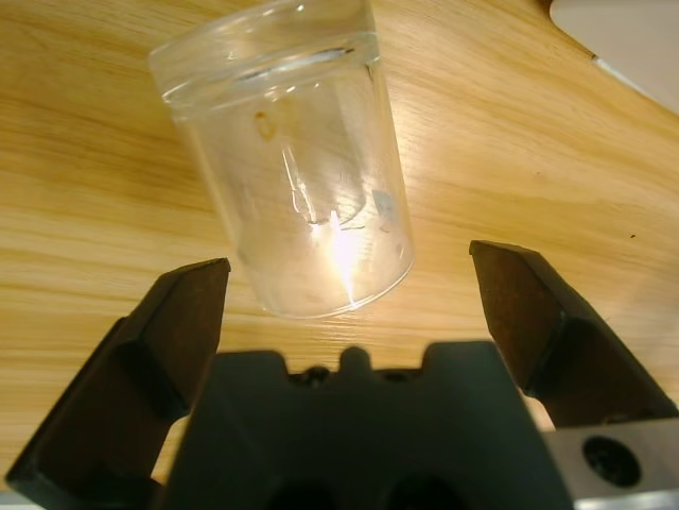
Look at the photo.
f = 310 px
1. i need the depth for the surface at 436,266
20.0 centimeters.
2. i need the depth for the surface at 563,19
12.3 centimeters.
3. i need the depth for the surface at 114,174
13.0 centimeters.
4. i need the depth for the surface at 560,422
7.3 centimeters.
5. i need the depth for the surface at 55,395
18.9 centimeters.
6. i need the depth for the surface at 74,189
13.0 centimeters.
